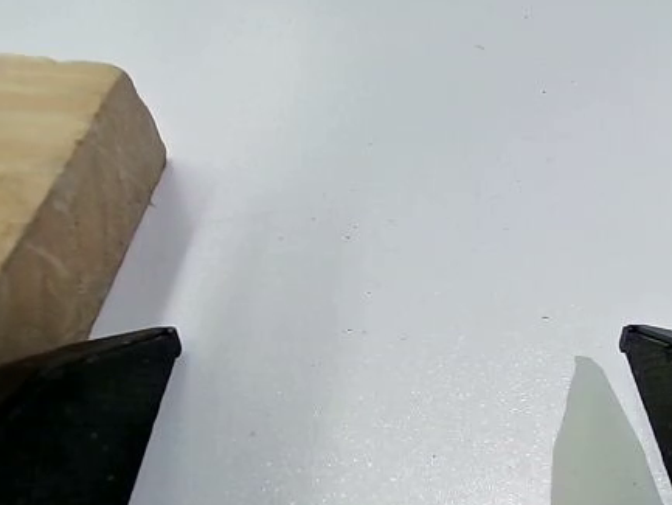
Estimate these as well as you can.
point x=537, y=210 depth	0.129 meters
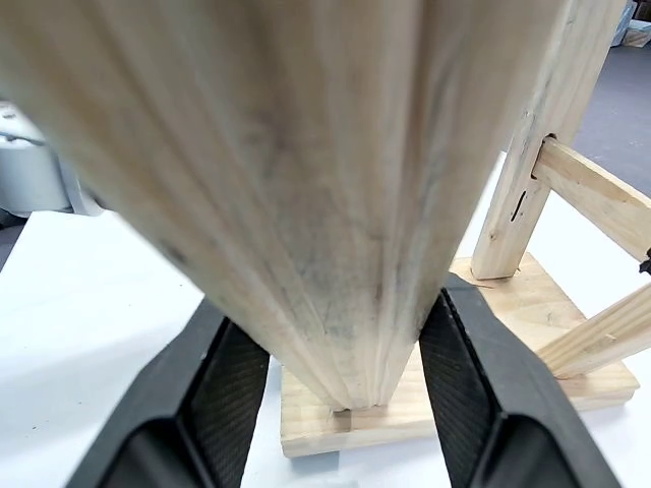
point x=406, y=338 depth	0.082 meters
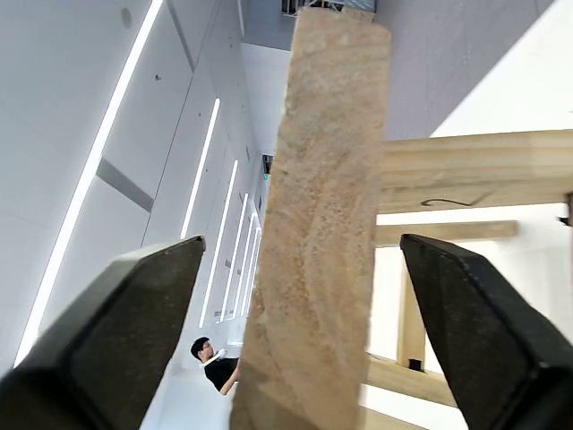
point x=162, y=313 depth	0.074 meters
